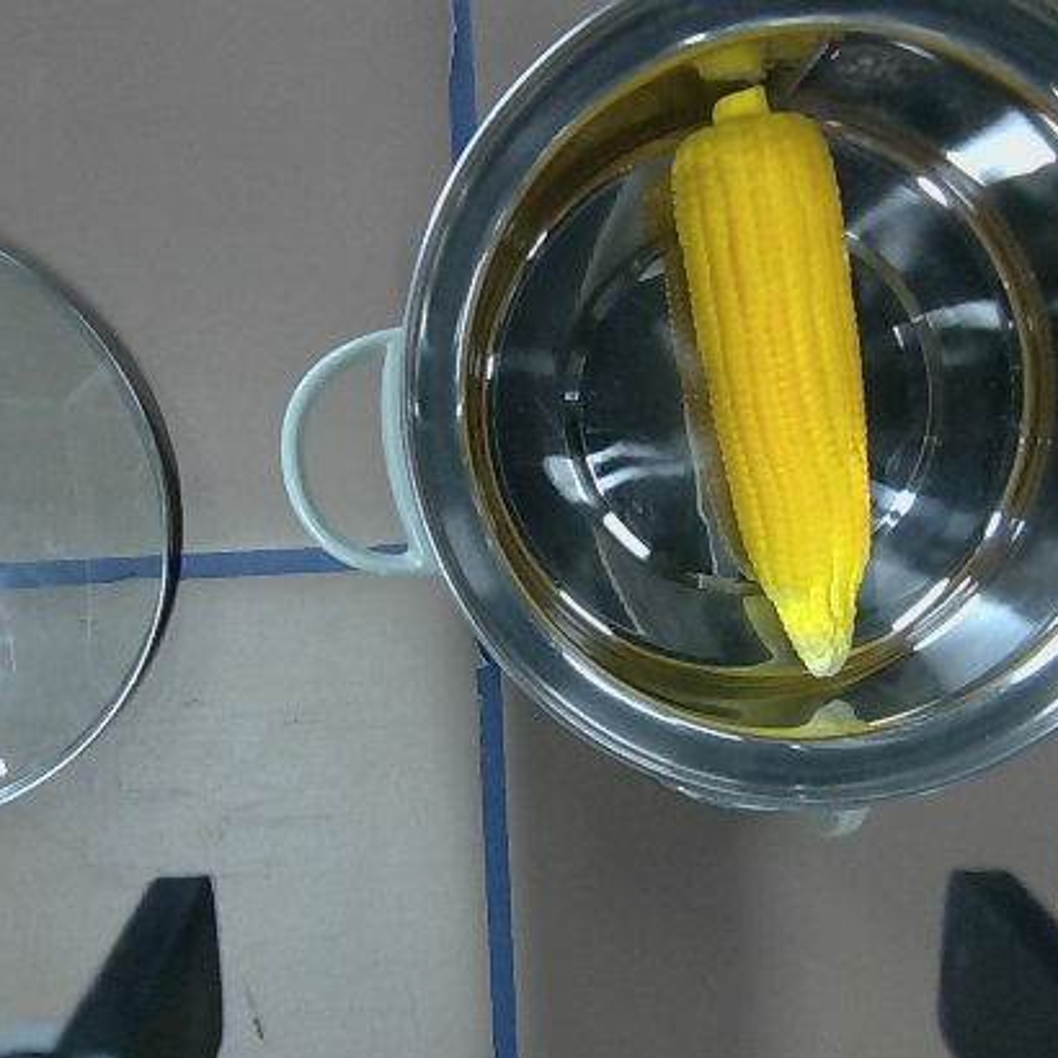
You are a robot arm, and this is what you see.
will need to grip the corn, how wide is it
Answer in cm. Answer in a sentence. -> I'd say 4.7 centimetres.
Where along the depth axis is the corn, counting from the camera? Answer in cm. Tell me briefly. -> 36.4 centimetres from the camera.
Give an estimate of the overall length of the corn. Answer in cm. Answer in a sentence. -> That's around 18.7 centimetres.
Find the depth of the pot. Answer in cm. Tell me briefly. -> Estimated at 38.2 centimetres.
